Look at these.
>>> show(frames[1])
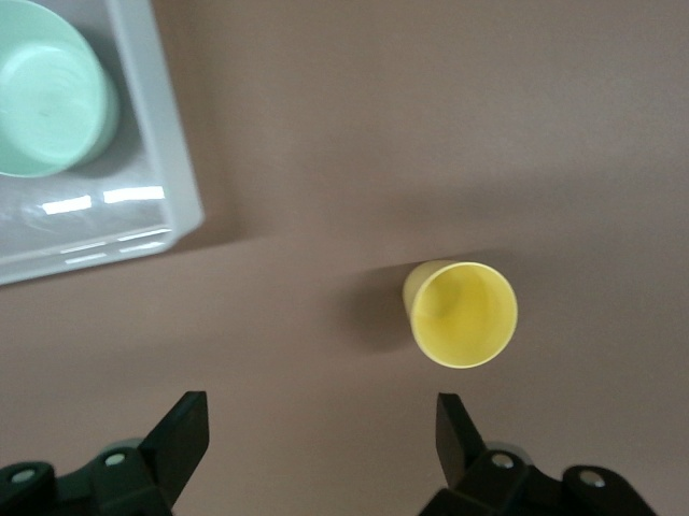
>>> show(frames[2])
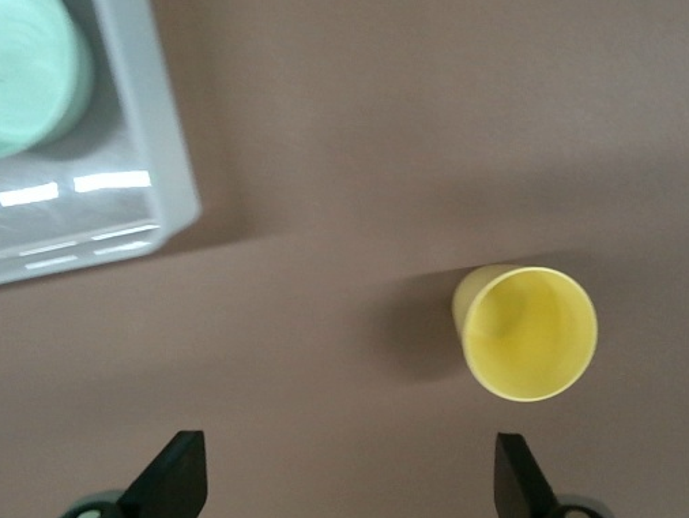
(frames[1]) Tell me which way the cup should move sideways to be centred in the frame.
left
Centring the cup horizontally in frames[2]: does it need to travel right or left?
left
